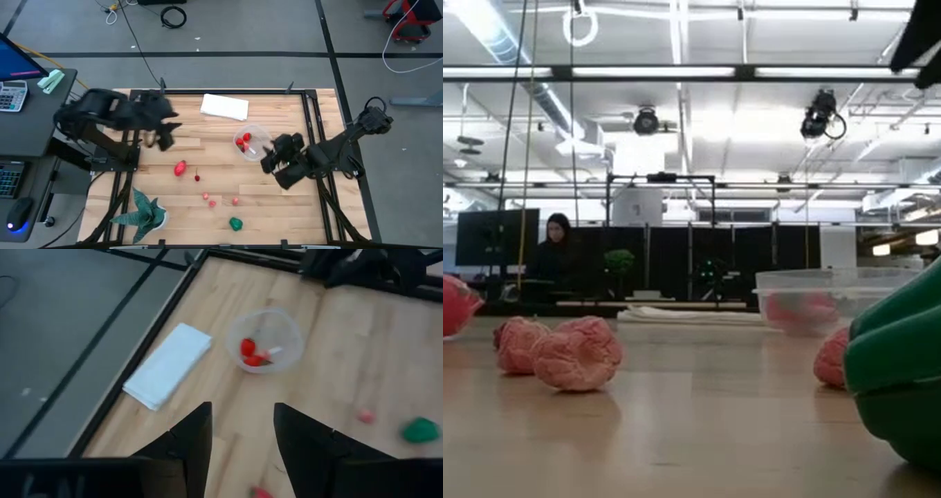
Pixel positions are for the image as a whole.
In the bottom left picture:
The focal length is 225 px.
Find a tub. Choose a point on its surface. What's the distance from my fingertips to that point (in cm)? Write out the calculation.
Where the fingertips would meet: pixel (243, 414), depth ~ 11.0 cm
Tub: pixel (266, 340), depth ~ 58.5 cm
Ahead = object depth - fingertip depth = 58.5 - 11.0 = 47.5 cm
Right of the fingertips ~ 10.4 cm
Down from the fingertips ~ -11.2 cm
Distance = sqrt(ahead**2 + right**2 + down**2) = sqrt(47.5**2 + 10.4**2 + (-11.2)**2) = 49.9 cm
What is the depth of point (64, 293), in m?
1.946
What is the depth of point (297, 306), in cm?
62.3
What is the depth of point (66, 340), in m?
1.717
